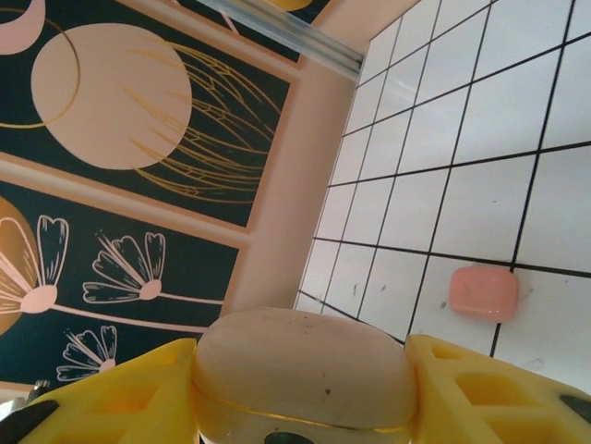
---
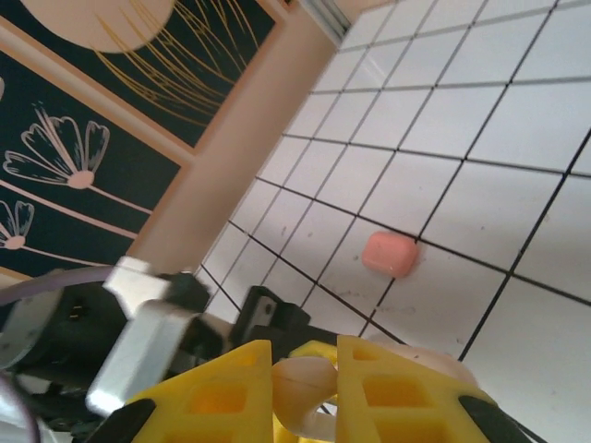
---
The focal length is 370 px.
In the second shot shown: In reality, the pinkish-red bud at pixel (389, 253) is 59 mm wide.
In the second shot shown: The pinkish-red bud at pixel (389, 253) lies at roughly 377 mm from the camera.
